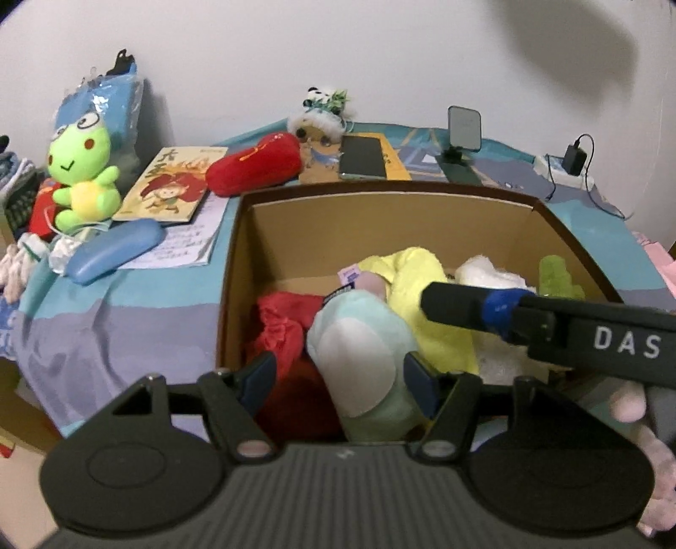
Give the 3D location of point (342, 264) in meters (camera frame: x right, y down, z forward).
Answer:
(-0.007, -0.016, 0.329)

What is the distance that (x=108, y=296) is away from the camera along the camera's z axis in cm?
29.5

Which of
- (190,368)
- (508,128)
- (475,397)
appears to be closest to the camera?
(475,397)

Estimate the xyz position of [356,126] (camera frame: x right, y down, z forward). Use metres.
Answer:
(0.016, -0.317, 0.590)

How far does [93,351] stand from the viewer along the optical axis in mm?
247

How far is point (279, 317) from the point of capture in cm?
22.7

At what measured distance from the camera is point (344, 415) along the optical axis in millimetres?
179

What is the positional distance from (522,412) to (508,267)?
1.125ft

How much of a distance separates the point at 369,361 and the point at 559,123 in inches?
30.38

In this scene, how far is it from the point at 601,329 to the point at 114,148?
61.6 cm

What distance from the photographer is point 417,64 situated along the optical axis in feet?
1.624

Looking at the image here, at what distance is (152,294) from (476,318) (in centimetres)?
34.0

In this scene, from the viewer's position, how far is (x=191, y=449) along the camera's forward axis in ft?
0.179

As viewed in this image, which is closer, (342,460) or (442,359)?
(342,460)

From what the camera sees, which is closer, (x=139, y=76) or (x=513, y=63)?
(x=139, y=76)

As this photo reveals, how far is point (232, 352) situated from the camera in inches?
6.83

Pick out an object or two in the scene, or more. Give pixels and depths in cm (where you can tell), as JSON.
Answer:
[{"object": "frog plush", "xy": [83, 178]}, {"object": "cardboard box", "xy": [380, 223], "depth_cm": 30.3}, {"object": "mint-green soft toy", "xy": [359, 359], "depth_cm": 17.9}]

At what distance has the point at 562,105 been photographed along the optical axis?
533 millimetres
